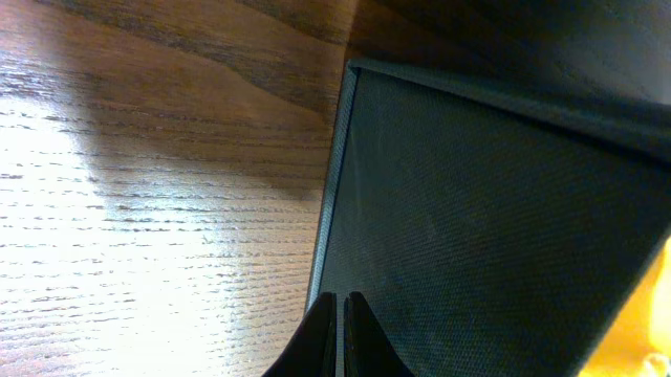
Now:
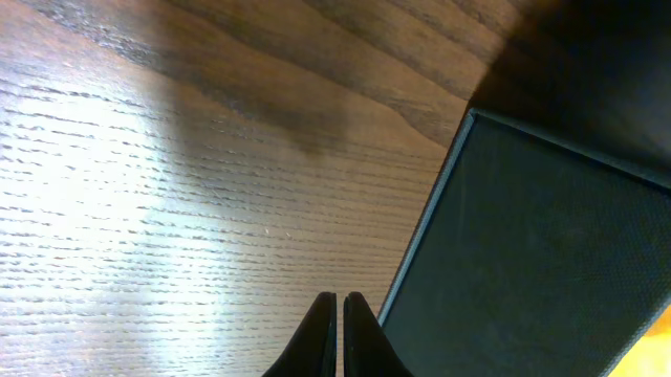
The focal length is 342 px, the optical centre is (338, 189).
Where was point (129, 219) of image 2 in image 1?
out of view
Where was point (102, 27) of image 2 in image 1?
out of view
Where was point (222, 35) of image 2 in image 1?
out of view
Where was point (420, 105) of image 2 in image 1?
[262, 53]
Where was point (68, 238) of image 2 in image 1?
out of view
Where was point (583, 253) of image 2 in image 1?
[477, 246]
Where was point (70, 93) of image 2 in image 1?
out of view
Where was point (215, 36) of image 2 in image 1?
out of view
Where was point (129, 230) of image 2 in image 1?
out of view
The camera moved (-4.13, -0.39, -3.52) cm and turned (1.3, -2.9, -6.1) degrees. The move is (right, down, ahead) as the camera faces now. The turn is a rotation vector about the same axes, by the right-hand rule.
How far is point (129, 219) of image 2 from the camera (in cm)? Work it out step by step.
In image 1: out of view, so can't triangulate
Depth ≈ 10.7 cm
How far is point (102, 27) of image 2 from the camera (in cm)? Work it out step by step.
In image 1: out of view, so can't triangulate
Depth ≈ 8.3 cm
